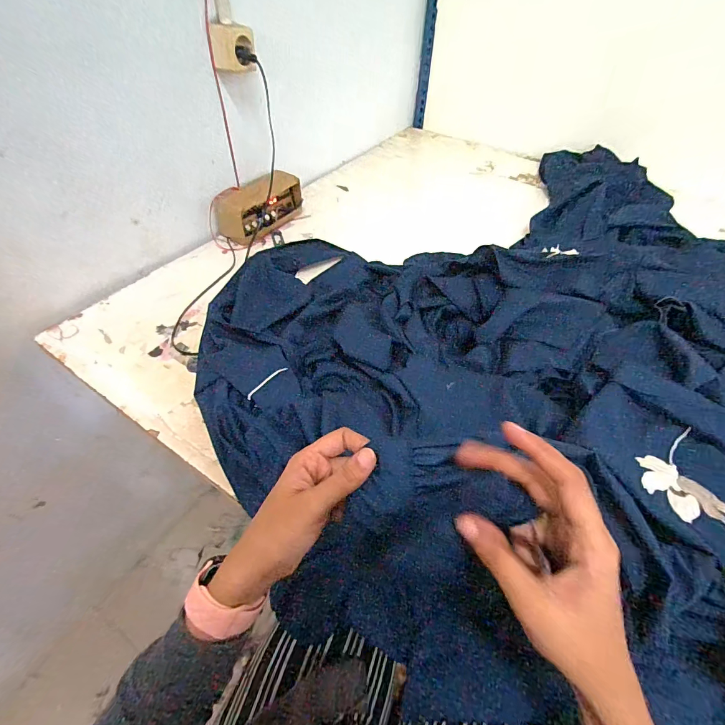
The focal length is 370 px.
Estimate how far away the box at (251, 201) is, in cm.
77.6
